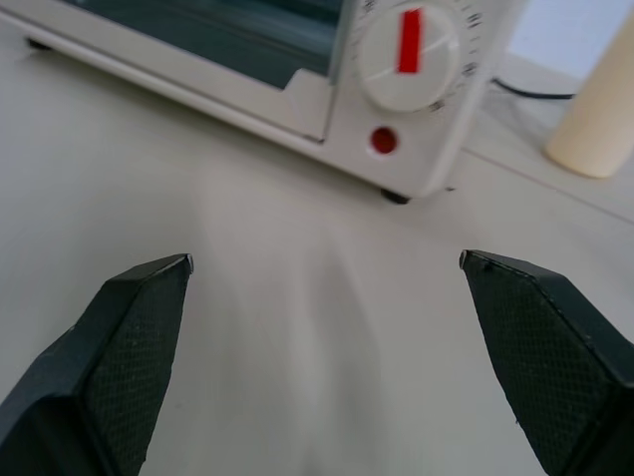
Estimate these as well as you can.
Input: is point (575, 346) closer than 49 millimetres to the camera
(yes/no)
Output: No.
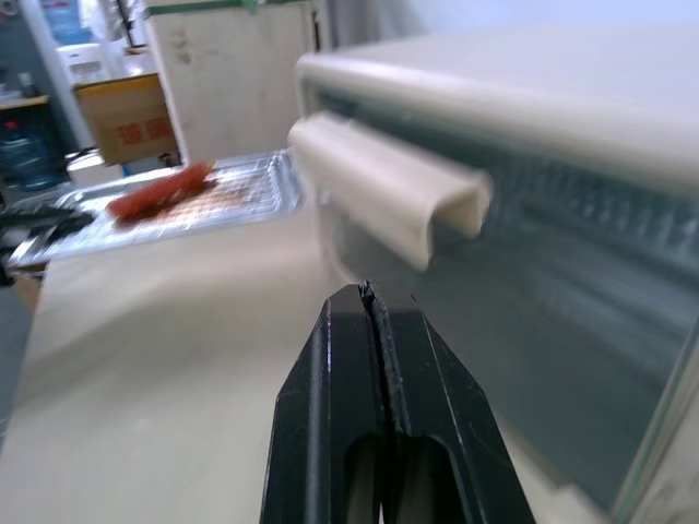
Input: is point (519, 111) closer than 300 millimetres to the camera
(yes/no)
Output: Yes.
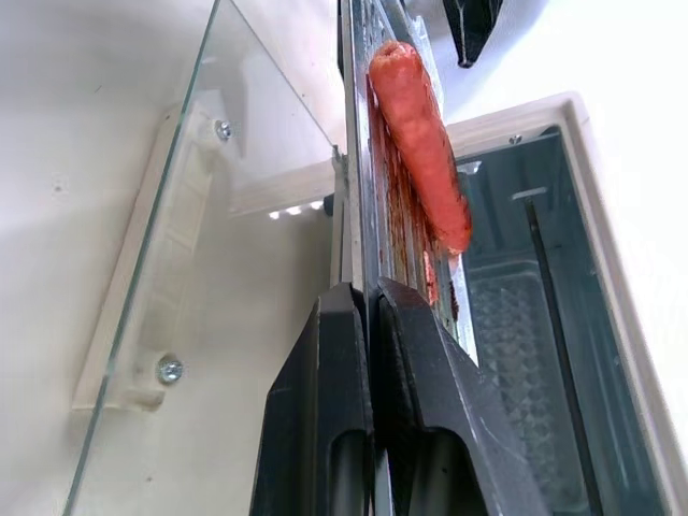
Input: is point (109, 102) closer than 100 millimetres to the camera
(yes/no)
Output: No.
